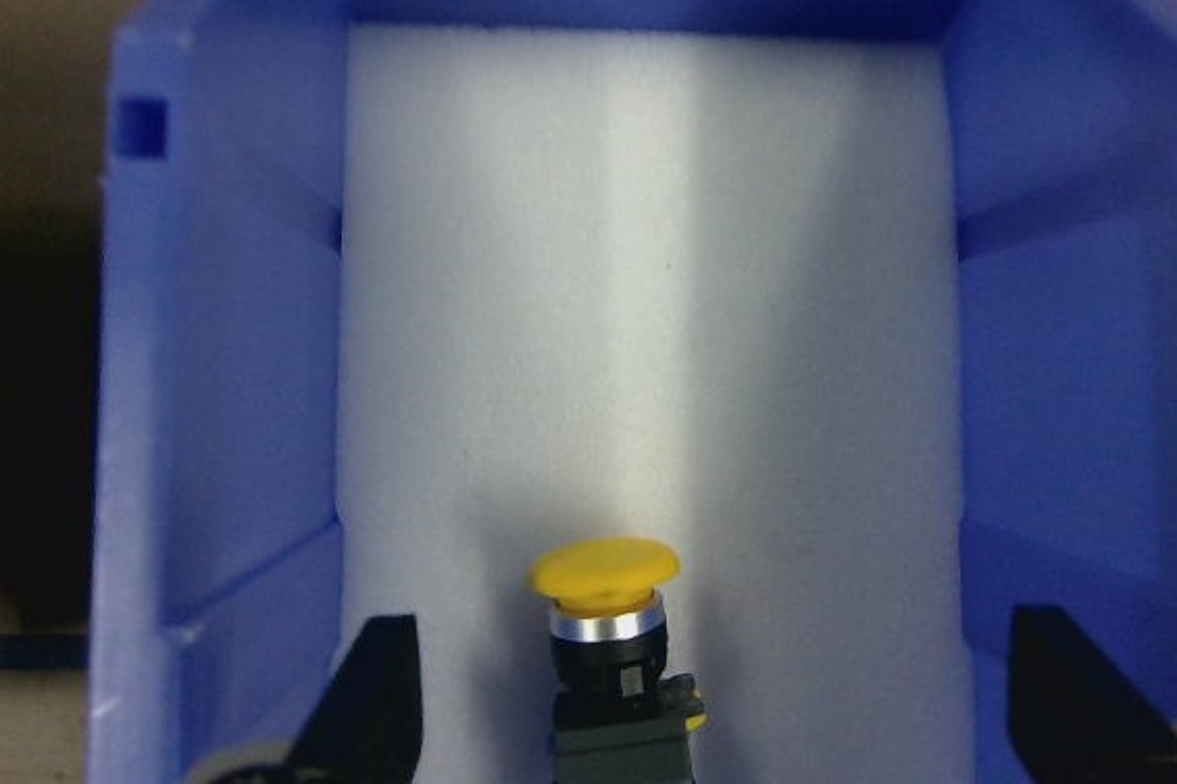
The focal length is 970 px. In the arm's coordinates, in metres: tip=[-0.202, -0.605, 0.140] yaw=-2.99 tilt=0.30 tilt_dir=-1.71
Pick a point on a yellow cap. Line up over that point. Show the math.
Yellow cap: pixel (607, 576)
Going straight down, the gripper lands at: (660, 575)
Offset right in the picture ~ -0.013 m
Offset up in the picture ~ 0.000 m
Picture right, in the arm's axes = (cos(yaw), sin(yaw)) = (cos(-2.99), sin(-2.99)) = (-0.989, -0.151)
Picture up, in the arm's axes = (-sin(yaw), cos(yaw)) = (0.151, -0.989)
Move = offset right * picture right + offset up * picture up = -0.013 * (-0.989, -0.151) + 0.000 * (0.151, -0.989) = (0.013, 0.002) m
New position = tip + move = (-0.202, -0.605) + (0.013, 0.002) = (-0.189, -0.603) m
Distance to move = sqrt(0.013**2 + 0.002**2) = 0.013 m
Lined up already (within 0.02 m)? 0.013 < 0.02, so yes
